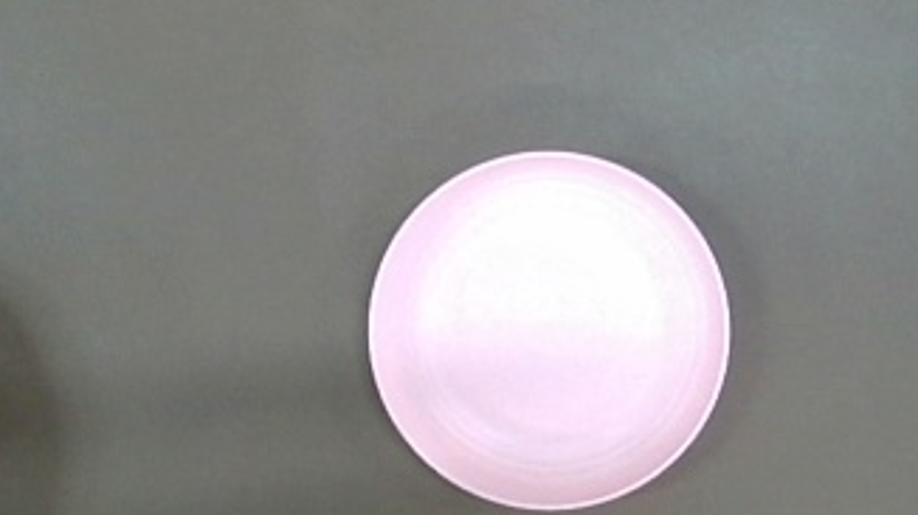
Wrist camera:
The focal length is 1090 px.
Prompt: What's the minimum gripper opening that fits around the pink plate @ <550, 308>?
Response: About 19.6 cm across.

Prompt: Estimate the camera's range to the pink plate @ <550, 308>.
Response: It's roughly 61.3 cm from the lens.

